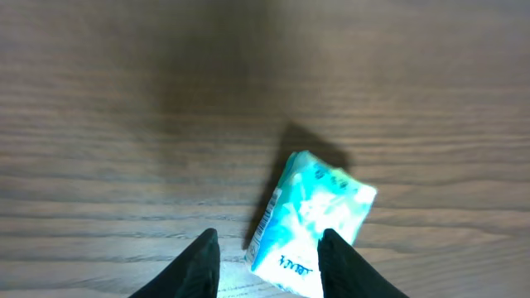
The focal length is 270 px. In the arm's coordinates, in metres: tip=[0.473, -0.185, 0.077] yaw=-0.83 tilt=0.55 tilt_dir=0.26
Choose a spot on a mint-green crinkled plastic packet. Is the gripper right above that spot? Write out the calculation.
Mint-green crinkled plastic packet: at (320, 199)
Spot straight below the gripper: (231, 206)
Gap right in the picture ≈ 0.046 m
Gap up in the picture ≈ 0.007 m
Picture right, in the arm's axes = (cos(yaw), sin(yaw)) = (cos(-0.83), sin(-0.83)) = (0.675, -0.738)
Picture up, in the arm's axes = (-sin(yaw), cos(yaw)) = (0.738, 0.675)
Move = gap right * picture right + gap up * picture up = 0.046 * (0.675, -0.738) + 0.007 * (0.738, 0.675) = (0.036, -0.029) m
Goal = tip + move = (0.473, -0.185) + (0.036, -0.029) = (0.509, -0.214) m
Length of the move = sqrt(0.036^2 + (-0.029)^2) = 0.046 m
Lined up (within 0.02 m)? 0.046 >= 0.02, so no
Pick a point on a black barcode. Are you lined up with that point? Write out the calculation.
Black barcode: at (263, 223)
Spot straight below the gripper: (231, 206)
Gap right in the picture ≈ 0.016 m
Gap up in the picture ≈ -0.008 m
Picture right, in the arm's axes = (cos(yaw), sin(yaw)) = (cos(-0.83), sin(-0.83)) = (0.675, -0.738)
Picture up, in the arm's axes = (-sin(yaw), cos(yaw)) = (0.738, 0.675)
Move = gap right * picture right + gap up * picture up = 0.016 * (0.675, -0.738) + (-0.008) * (0.738, 0.675) = (0.005, -0.017) m
Goal = tip + move = (0.473, -0.185) + (0.005, -0.017) = (0.478, -0.202) m
Length of the move = sqrt(0.005^2 + (-0.017)^2) = 0.018 m
Lined up (within 0.02 m)? 0.018 < 0.02, so yes
